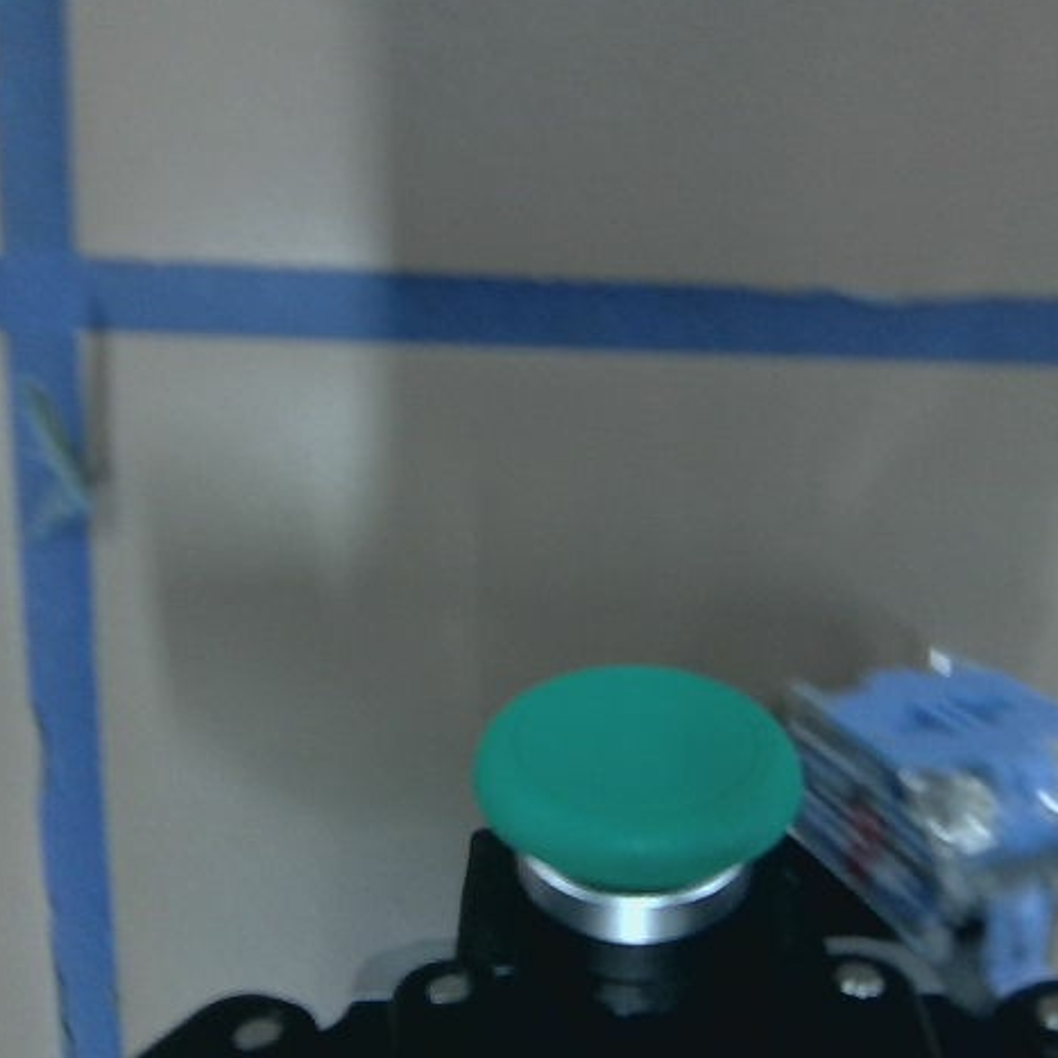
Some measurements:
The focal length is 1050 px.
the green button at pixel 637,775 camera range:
12.6cm.
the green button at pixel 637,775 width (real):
4.0cm.
